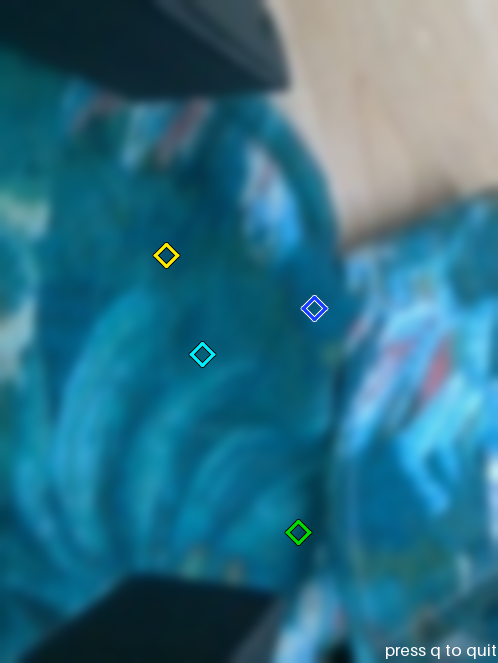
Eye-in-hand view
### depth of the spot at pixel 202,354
The depth is 12.0 cm.

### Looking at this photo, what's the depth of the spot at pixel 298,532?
The camera is 14.6 cm from the spot at pixel 298,532.

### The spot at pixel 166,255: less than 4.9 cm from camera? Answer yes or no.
No

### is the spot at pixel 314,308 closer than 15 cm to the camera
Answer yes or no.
Yes

